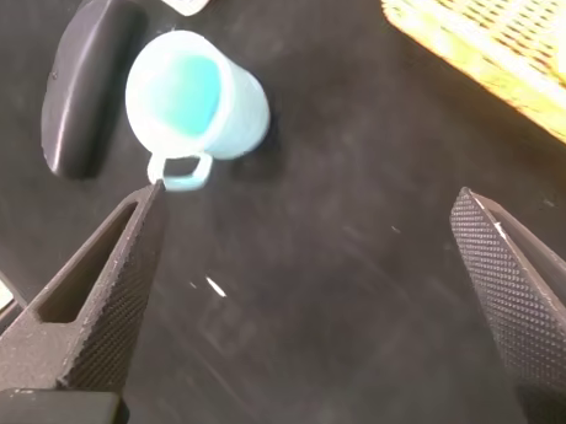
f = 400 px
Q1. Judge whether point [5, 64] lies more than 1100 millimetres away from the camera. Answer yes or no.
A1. no

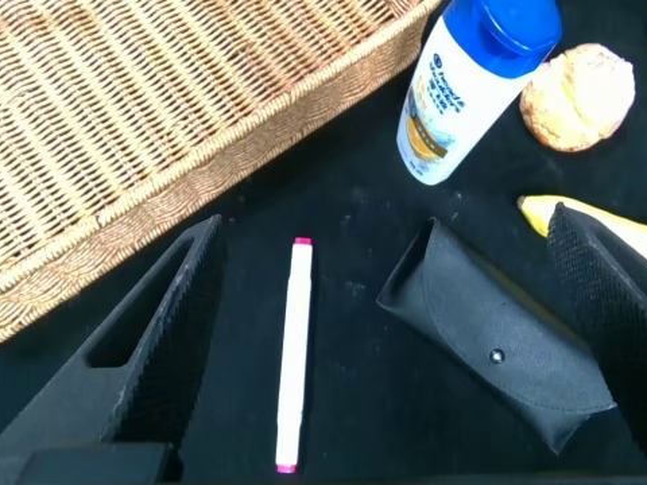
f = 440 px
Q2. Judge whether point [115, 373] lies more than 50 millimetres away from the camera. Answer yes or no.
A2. yes

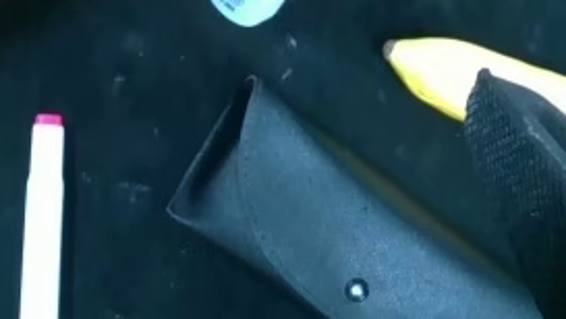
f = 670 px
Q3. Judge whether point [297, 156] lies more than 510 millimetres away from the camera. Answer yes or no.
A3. no

